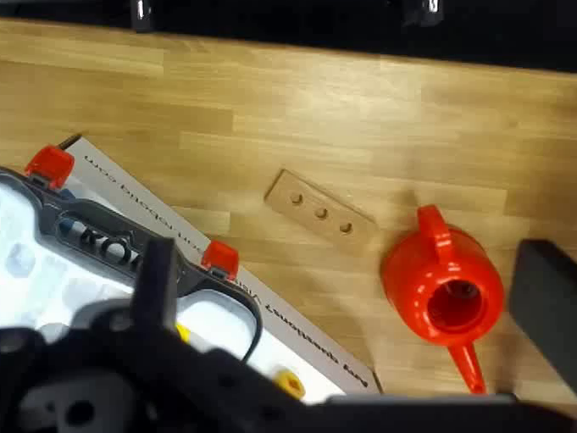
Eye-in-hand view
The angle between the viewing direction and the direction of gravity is 18 degrees.
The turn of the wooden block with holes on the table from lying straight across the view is 33 degrees.
